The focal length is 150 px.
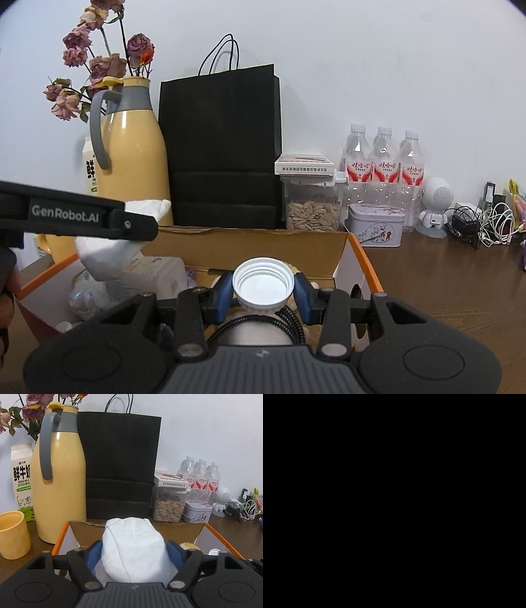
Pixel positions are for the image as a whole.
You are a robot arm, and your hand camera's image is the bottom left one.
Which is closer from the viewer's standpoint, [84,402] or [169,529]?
[169,529]

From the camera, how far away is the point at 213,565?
0.081 metres

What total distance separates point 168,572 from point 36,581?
0.342 feet

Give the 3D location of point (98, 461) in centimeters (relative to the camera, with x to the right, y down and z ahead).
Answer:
(-9.4, -11.6, 40.3)

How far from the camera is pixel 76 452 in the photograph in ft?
0.918

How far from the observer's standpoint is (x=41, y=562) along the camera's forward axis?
78 mm

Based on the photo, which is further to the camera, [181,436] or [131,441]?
[181,436]

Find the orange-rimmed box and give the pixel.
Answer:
(222,538)

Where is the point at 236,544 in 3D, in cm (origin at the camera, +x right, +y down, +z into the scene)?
(34.1, 13.7, 36.8)

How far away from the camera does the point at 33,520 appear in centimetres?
38.0

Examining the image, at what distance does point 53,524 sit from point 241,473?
0.827 m

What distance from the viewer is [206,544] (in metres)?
0.306

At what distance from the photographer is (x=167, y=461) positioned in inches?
21.11

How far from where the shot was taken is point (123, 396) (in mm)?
423

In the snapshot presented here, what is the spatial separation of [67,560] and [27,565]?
0.028 m

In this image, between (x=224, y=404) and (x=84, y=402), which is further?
(x=224, y=404)

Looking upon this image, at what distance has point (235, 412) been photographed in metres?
0.468

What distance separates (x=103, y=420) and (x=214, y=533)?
0.416 metres
